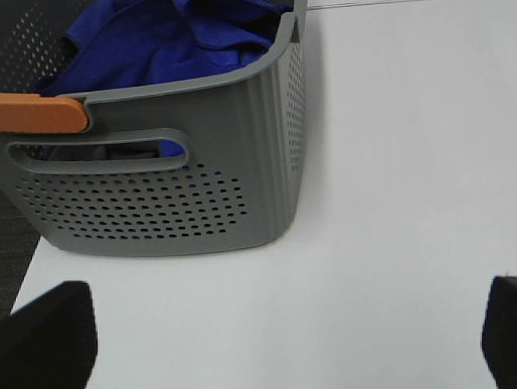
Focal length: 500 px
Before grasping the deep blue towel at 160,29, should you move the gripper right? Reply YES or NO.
NO
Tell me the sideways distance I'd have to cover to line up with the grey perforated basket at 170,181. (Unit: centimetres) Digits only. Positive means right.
-8.2
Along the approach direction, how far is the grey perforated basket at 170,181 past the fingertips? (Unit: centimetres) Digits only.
23.3
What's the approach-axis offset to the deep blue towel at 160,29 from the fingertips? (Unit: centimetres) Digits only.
42.2
